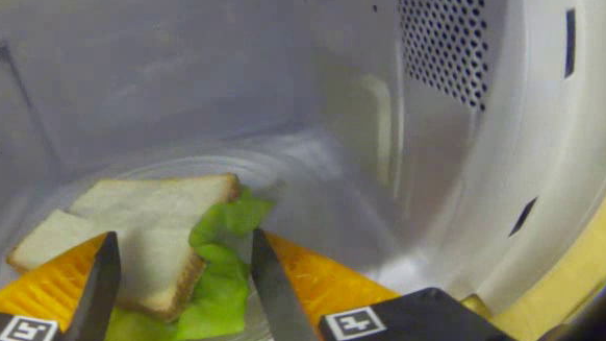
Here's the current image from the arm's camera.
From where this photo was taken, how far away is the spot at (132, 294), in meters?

About 0.124 meters

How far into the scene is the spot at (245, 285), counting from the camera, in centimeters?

About 14.8 centimeters

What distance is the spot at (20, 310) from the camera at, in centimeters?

About 6.1 centimeters

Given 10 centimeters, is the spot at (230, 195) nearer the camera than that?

No

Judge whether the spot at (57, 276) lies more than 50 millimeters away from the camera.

Yes

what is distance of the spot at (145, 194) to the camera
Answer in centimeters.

About 19.1 centimeters

